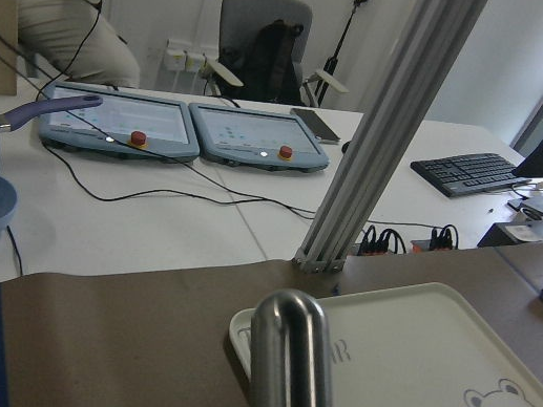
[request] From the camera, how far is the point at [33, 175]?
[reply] 0.844 m.
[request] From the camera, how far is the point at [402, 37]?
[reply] 0.505 m.
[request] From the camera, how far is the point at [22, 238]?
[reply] 0.717 m.
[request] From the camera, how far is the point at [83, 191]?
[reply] 0.856 m.
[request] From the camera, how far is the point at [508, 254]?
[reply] 0.980 m.
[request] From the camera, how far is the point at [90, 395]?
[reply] 0.446 m.
